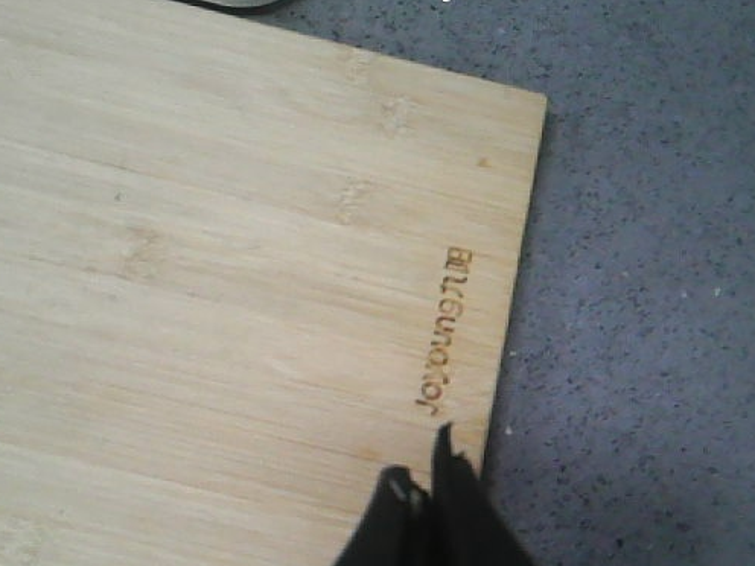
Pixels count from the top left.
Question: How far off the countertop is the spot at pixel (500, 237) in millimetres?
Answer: ~17 millimetres.

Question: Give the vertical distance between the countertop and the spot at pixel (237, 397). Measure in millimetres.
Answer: ~17 millimetres.

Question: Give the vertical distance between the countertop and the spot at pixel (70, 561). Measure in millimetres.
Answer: ~16 millimetres.

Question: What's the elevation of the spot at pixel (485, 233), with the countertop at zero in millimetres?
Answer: ~17 millimetres.

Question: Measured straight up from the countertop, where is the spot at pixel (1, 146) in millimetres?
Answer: ~17 millimetres.

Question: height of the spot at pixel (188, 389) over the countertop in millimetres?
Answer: ~17 millimetres.

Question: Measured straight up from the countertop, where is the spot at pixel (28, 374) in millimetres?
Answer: ~16 millimetres.

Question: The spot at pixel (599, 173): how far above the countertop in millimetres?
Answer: ~0 millimetres.

